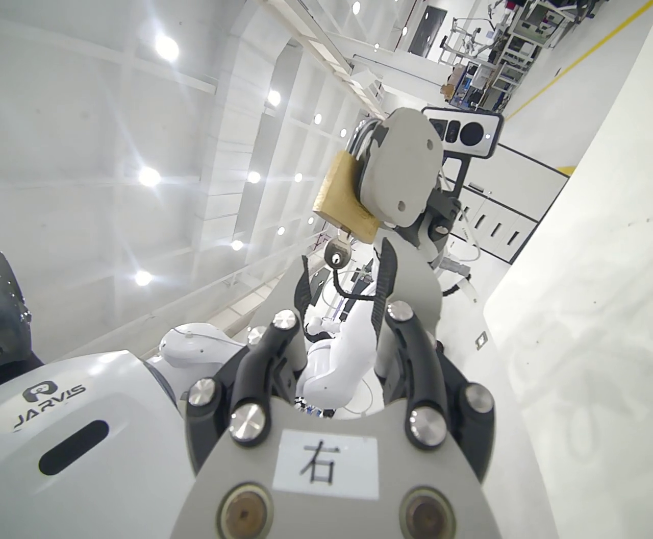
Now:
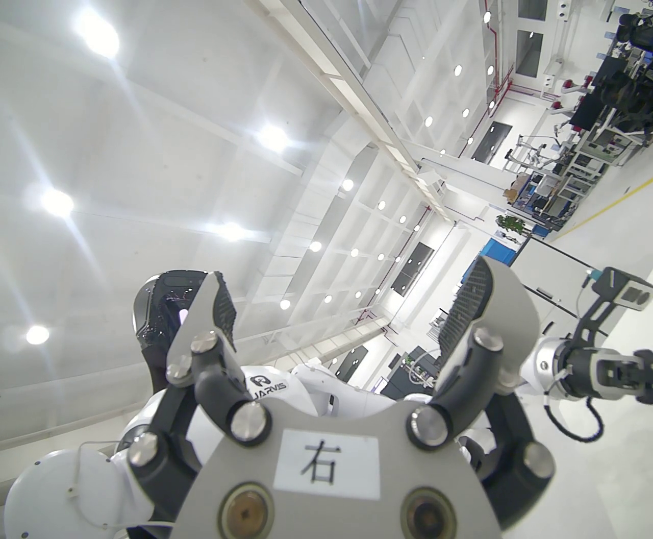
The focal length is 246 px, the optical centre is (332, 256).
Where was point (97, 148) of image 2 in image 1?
out of view
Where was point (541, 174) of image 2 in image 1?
[476, 64]
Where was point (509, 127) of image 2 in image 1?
[444, 13]
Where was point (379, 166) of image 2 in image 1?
[307, 69]
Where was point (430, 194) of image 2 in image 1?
[368, 100]
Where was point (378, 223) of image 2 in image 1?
[318, 140]
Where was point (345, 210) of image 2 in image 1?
[278, 129]
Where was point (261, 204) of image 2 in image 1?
[174, 138]
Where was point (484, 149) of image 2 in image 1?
[420, 40]
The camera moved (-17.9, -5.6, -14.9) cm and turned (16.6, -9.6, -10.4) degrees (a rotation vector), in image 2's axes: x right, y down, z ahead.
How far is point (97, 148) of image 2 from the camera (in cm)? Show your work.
Same point in image 1: out of view, so can't triangulate
Estimated depth ~ 234.7 cm
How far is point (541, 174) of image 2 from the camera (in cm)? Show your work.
Same point in image 1: (476, 64)
Lens distortion: too large to triangulate
Estimated depth ~ 506.6 cm
